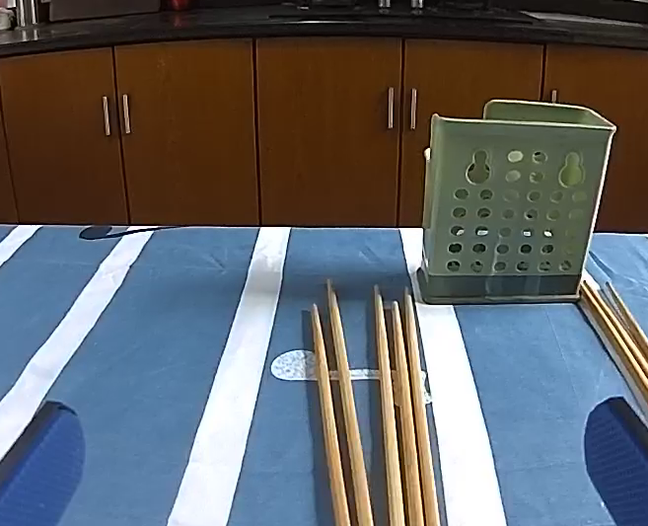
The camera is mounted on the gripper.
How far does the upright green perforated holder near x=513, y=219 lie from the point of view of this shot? Measured from the camera, the upright green perforated holder near x=513, y=219 is 42.5 centimetres away.
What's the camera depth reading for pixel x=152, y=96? The distance between the camera and pixel x=152, y=96 comes out to 153.7 centimetres.
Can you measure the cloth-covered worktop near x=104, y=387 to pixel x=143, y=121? The cloth-covered worktop near x=104, y=387 and pixel x=143, y=121 are 133.9 centimetres apart.
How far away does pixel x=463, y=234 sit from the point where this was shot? From the look of it, pixel x=463, y=234 is 43.3 centimetres from the camera.
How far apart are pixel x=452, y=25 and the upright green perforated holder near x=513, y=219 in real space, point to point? Going straight from pixel x=452, y=25 to the upright green perforated holder near x=513, y=219 covers 118.5 centimetres.
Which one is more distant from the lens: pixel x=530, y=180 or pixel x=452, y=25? Of pixel x=530, y=180 and pixel x=452, y=25, the more distant from the viewpoint is pixel x=452, y=25.
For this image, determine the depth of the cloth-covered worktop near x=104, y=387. The distance between the camera and the cloth-covered worktop near x=104, y=387 comes out to 36.0 centimetres.
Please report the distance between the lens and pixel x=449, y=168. The z-distance from the camera to pixel x=449, y=168 is 40.8 centimetres.
